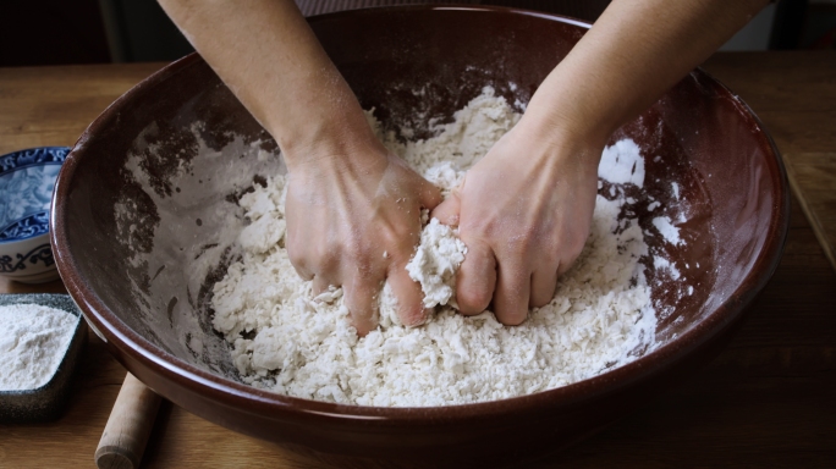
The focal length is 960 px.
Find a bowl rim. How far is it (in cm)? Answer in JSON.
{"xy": [405, 414], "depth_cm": 49.2}
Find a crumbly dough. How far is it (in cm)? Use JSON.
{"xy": [447, 341], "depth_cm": 65.5}
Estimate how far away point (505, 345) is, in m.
0.666
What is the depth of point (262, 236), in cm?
75.6
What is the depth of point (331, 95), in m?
0.681
